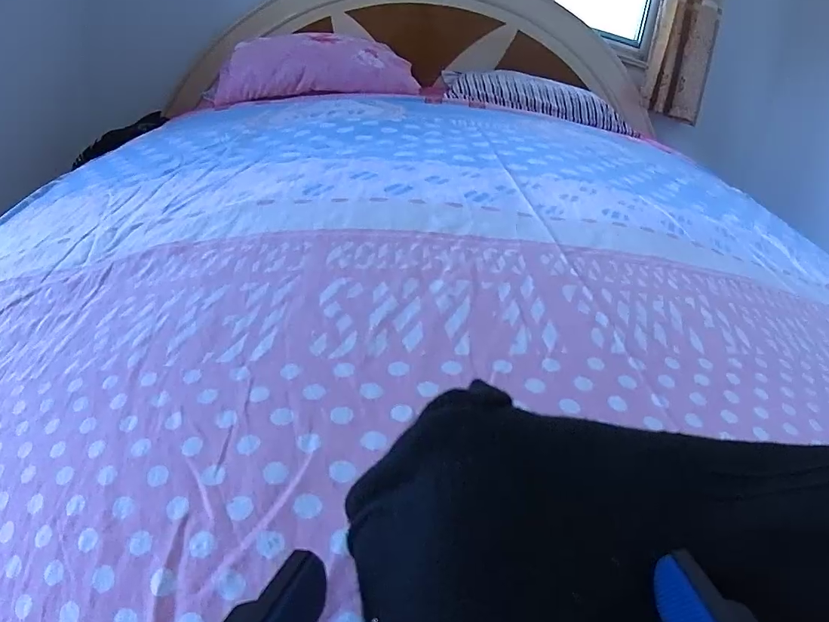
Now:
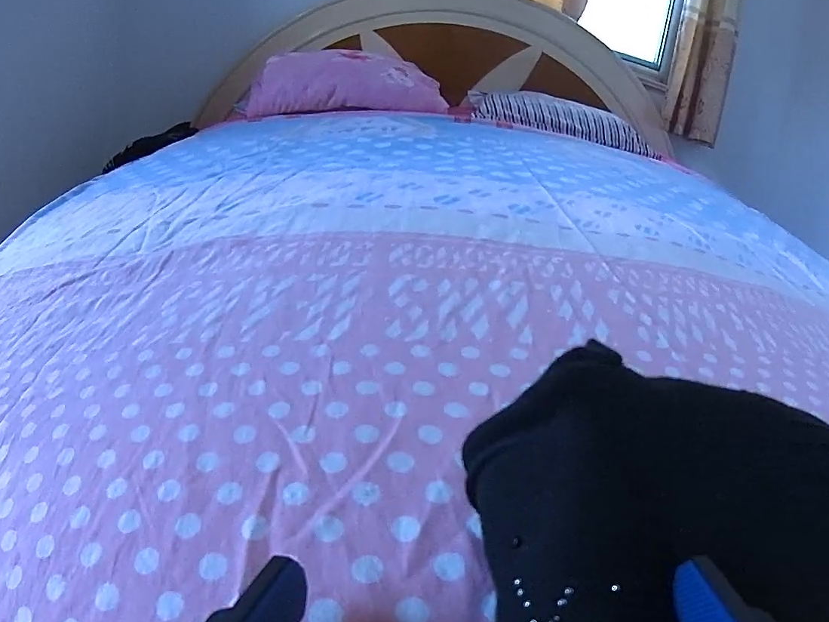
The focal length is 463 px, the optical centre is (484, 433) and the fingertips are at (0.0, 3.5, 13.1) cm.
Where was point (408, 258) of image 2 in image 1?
[346, 259]
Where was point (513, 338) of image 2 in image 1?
[448, 349]
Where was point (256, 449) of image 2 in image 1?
[167, 493]
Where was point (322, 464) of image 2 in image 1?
[229, 510]
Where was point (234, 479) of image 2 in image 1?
[146, 528]
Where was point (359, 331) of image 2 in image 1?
[283, 348]
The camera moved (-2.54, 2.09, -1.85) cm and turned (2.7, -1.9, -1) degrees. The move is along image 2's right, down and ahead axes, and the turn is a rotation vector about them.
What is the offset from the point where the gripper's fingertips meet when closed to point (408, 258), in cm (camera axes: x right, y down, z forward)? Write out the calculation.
Same point in image 1: (346, 259)
Lens distortion: too large to triangulate
Estimated depth: about 30.5 cm
Right of the camera: about -5.3 cm
Down from the camera: about -12.3 cm
From the fingertips = (right, down, depth) - fingertips = (-5.3, -12.3, 30.5) - (0.0, 3.5, 13.1) = (-5.3, -15.8, 17.4) cm
Would the fingertips close on that exact spot? no
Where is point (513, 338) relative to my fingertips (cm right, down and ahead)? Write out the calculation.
Same point in image 1: (448, 349)
Lens distortion: small
Without the rotation = (448, 349) rotated by (-2.7, 1.9, 1) degrees = (465, 371)
Parallax in x = 465 - 513 = -48 px
Pixels from centre = 465 - 484 = -19 px
Depth = (focal length * move right - pixels from centre * move ahead) / parallax = (463 * (-2.54) - (-19) * (-1.85)) / (-48) = (-1176.02 - 35.15) / (-48) = -1211.17 / (-48) = 25.2 cm
Right of the camera = (x - centre x) * depth / focal length = (513 - 484) * 25.2 / 463 = 1.6 cm
Down from the camera = (y - centre y) * depth / focal length = (338 - 433) * 25.2 / 463 = -5.2 cm
From the fingertips = (right, down, depth) - fingertips = (1.6, -5.2, 25.2) - (0.0, 3.5, 13.1) = (1.6, -8.7, 12.1) cm
Would the fingertips close on that exact spot? no
